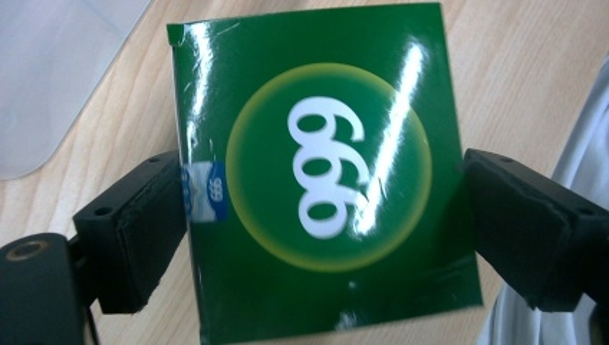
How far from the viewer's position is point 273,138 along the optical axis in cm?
8.6

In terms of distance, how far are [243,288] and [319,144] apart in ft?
0.143

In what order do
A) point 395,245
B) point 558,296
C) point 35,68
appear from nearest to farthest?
1. point 558,296
2. point 395,245
3. point 35,68

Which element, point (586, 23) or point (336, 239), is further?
point (586, 23)

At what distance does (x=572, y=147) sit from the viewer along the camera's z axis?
168mm

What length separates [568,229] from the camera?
2.35 inches

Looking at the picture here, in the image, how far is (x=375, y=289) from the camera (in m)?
0.085

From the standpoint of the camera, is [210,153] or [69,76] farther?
[69,76]

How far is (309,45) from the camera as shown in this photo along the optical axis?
8.0 cm

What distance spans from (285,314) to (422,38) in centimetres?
8.7

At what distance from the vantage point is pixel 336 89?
3.29 inches

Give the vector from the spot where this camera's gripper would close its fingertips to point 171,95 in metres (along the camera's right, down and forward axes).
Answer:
(-0.071, -0.034, 0.048)

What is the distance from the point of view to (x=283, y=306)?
0.272 ft

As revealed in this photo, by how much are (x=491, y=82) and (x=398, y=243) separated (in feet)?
0.416

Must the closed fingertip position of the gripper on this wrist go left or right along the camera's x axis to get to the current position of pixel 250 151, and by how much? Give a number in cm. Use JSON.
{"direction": "left", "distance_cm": 1.9}

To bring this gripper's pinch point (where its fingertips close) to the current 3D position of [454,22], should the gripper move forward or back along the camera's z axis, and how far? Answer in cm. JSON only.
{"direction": "forward", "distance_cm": 5.7}

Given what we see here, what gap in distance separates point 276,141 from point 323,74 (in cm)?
2.2

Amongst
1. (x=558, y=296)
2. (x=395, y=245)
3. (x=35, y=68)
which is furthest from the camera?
(x=35, y=68)

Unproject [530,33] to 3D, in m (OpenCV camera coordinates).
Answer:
(0.122, -0.075, 0.167)

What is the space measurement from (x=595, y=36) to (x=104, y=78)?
259 mm

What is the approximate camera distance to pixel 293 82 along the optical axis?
0.260 ft

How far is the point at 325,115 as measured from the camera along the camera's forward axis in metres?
0.084

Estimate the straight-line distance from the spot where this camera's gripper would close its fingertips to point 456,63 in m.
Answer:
0.108

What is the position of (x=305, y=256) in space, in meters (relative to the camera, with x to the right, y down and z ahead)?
(0.000, 0.023, 0.084)

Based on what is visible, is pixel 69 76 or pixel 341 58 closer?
pixel 341 58

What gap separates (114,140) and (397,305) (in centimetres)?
14.7

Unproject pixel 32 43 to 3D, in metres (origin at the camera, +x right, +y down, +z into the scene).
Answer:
(-0.133, -0.063, 0.151)
